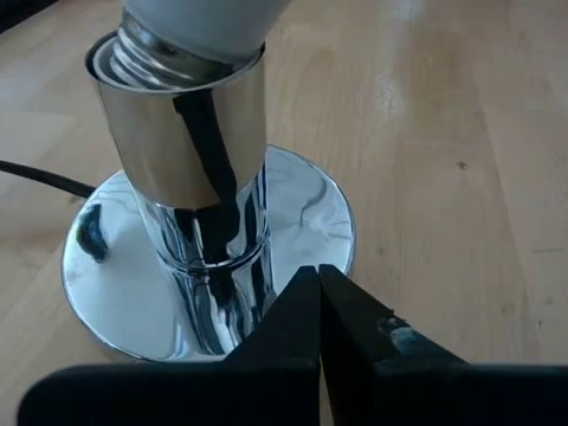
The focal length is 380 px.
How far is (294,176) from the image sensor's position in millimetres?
165

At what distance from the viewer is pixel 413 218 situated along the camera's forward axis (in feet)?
0.51

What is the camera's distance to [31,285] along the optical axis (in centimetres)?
13.7

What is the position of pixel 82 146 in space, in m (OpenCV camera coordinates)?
(-0.101, -0.033, 0.190)

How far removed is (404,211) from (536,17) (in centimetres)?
23.5

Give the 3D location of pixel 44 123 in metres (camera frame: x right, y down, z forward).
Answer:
(-0.129, -0.048, 0.204)

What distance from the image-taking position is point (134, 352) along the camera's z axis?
0.395ft

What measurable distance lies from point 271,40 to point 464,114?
0.454 feet

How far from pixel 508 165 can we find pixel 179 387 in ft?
0.60

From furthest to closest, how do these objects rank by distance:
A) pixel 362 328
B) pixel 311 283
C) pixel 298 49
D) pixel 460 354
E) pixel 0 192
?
pixel 298 49 → pixel 0 192 → pixel 460 354 → pixel 311 283 → pixel 362 328

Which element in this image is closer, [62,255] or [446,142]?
[62,255]

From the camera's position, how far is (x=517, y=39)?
0.26 m

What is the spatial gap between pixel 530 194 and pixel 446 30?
0.533ft

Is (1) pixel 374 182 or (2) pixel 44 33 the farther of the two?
(2) pixel 44 33

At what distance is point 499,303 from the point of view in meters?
0.13

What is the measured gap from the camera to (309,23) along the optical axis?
0.28 m

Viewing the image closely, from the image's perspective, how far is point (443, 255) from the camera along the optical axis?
0.469ft
